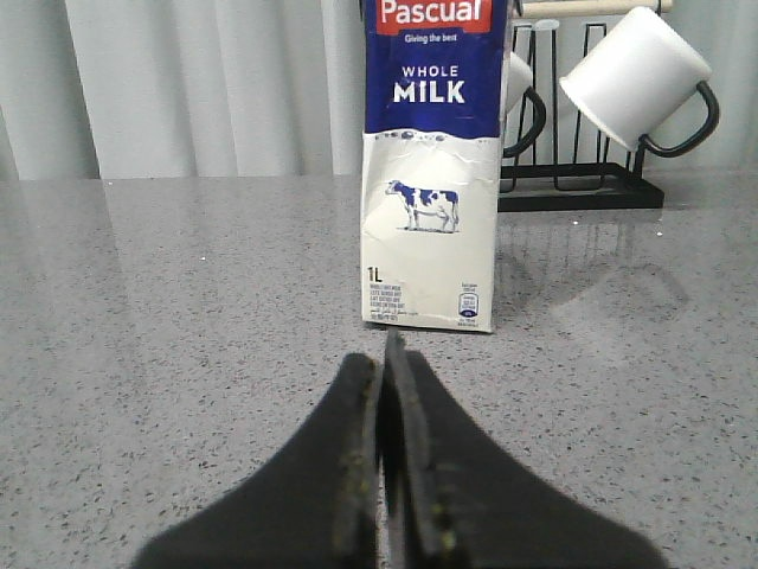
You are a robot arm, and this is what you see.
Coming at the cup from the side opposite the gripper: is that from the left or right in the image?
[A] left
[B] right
B

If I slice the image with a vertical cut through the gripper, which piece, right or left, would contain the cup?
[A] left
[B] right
B

